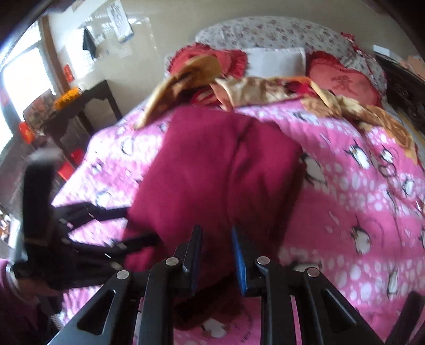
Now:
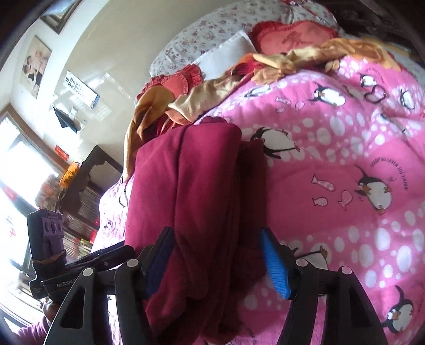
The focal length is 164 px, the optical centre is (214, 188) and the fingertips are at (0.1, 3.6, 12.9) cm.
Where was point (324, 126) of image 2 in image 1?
[347, 177]
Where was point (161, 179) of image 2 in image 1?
[213, 153]
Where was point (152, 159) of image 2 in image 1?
[205, 129]
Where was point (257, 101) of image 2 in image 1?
[305, 127]
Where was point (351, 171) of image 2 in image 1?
[351, 218]
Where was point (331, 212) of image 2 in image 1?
[333, 240]
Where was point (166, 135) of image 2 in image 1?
[225, 115]
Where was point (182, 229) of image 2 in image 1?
[235, 210]
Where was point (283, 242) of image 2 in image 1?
[293, 248]
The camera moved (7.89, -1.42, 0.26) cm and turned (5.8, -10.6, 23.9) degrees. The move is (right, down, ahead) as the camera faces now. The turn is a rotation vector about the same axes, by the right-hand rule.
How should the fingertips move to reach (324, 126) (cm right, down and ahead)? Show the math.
In image 1: (347, 177)
Lens distortion: too large to triangulate
Depth ~ 14.8 cm
Right of the camera ~ 12.7 cm
Down from the camera ~ -7.1 cm
From the fingertips = (right, down, depth) - fingertips = (12.7, -7.1, 14.8) - (0.1, 3.6, 12.9) = (12.6, -10.7, 1.9) cm
Between the fingers? no
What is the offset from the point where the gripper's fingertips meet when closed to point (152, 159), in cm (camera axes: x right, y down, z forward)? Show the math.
In image 1: (205, 129)
Lens distortion: small
Without the rotation = (205, 129) rotated by (-5.8, 10.6, -23.9) degrees = (215, 149)
Parallax in x = 215 - 152 = 63 px
Pixels from centre = 215 - 214 = 1 px
Depth = (focal length * move right - pixels from centre * move ahead) / parallax = (164 * 7.89 - 1 * 0.26) / 63 = (1293.96 - 0.26) / 63 = 1293.7 / 63 = 20.5 cm
Right of the camera ~ -8.2 cm
Down from the camera ~ -4.0 cm
From the fingertips = (right, down, depth) - fingertips = (-8.2, -4.0, 20.5) - (0.1, 3.6, 12.9) = (-8.3, -7.6, 7.6) cm
Between the fingers? no
